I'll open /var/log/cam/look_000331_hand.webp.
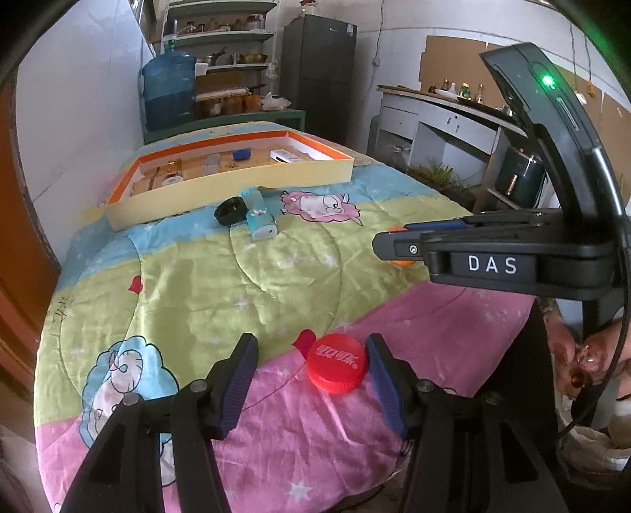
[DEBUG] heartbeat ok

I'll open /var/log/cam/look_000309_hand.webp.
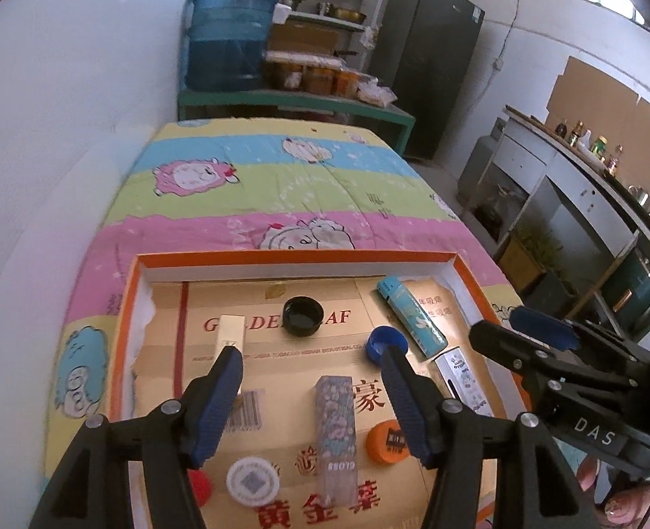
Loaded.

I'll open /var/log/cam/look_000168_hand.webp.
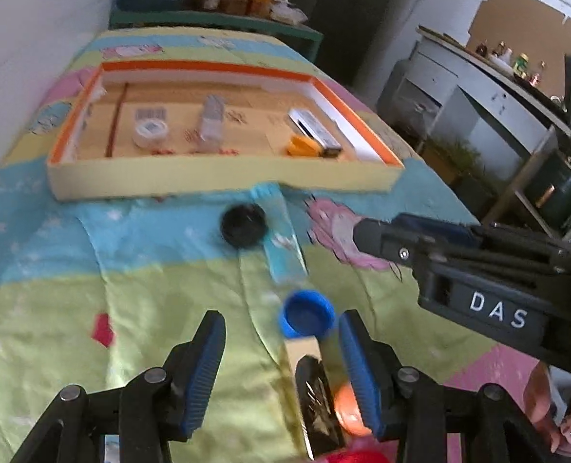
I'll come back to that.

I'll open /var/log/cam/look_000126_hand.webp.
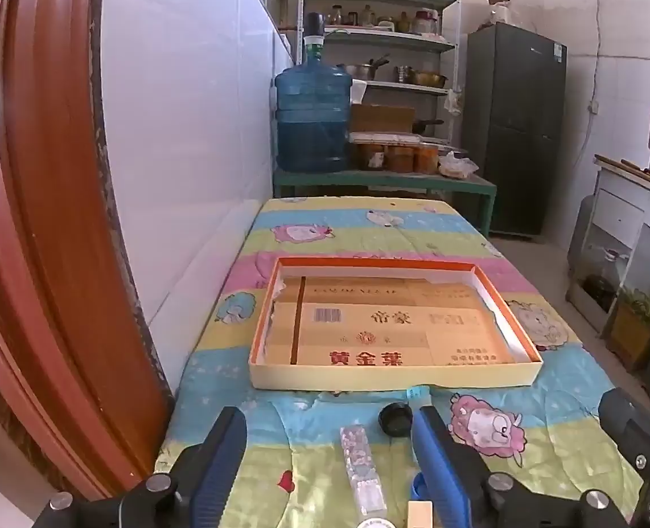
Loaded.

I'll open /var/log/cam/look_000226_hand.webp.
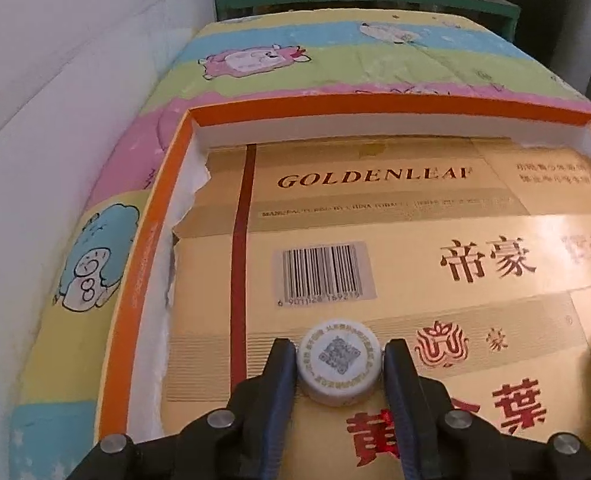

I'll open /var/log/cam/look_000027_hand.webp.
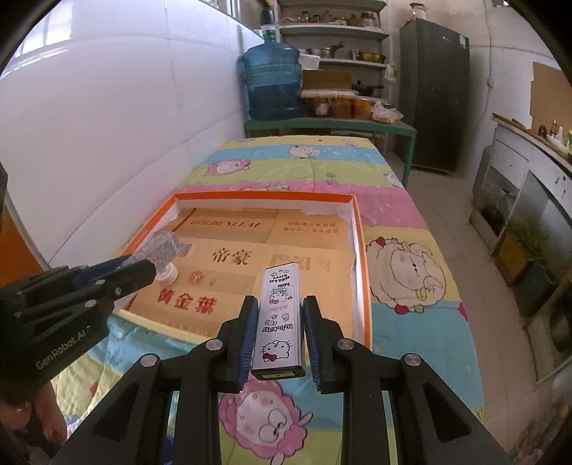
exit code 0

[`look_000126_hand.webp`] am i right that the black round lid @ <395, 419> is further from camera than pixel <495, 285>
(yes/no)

no

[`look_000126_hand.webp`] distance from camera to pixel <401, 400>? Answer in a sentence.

Its depth is about 0.303 meters.

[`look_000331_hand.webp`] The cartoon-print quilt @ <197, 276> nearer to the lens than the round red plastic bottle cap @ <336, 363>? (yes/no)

no

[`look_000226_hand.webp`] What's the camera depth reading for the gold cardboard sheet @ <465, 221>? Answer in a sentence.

The depth is 0.163 meters.

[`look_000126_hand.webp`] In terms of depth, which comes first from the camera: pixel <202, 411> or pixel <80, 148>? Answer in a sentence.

Pixel <80, 148> is closer to the camera.

